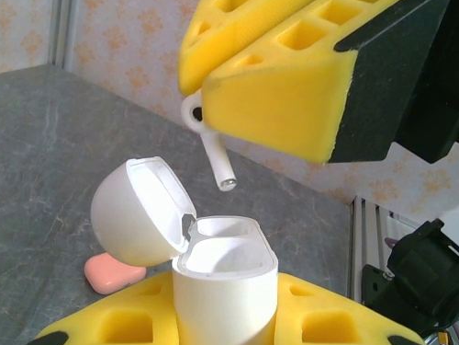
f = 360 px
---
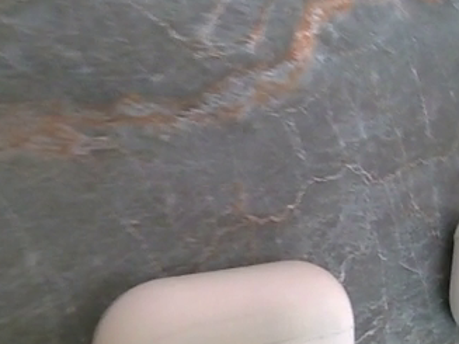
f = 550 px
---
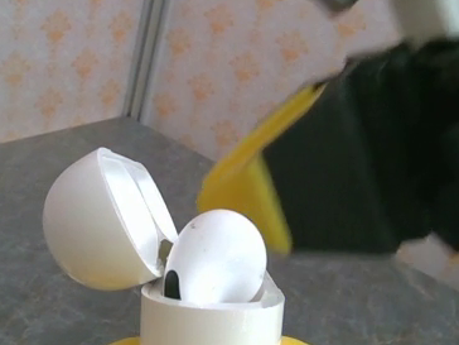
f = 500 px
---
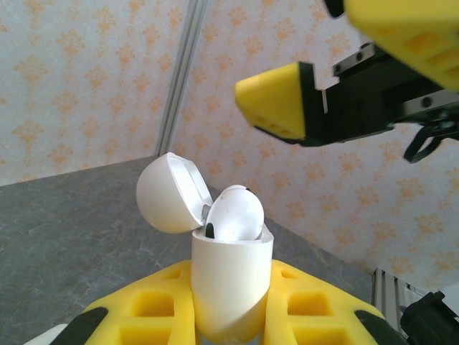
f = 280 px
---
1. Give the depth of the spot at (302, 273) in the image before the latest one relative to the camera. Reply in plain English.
Its depth is about 631 millimetres.
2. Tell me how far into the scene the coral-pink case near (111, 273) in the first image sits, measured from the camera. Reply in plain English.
The coral-pink case near (111, 273) in the first image sits about 367 millimetres away.
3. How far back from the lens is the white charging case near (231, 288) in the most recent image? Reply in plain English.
I'd say 63 millimetres.
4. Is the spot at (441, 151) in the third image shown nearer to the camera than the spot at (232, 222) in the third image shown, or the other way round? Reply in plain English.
the spot at (232, 222) in the third image shown
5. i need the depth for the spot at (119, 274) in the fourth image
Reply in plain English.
It's roughly 446 millimetres from the lens.
